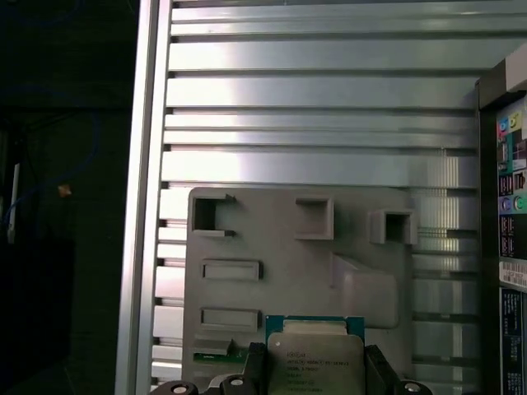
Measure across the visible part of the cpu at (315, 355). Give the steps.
Actual span: about 3.5 cm
Edge pixels: (268, 355), (364, 355)
Span in the image = 364 - 268 = 96 px
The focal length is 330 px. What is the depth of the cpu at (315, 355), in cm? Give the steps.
Depth = focal length * actual span / span in the image = 330 * 3.5 / 96 = 12.0 cm
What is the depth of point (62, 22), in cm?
125.8
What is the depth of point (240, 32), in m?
0.340
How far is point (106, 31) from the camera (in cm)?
123.6
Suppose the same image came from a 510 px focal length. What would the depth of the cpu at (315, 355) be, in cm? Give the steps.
Depth = focal length * actual span / span in the image = 510 * 3.5 / 96 = 18.6 cm
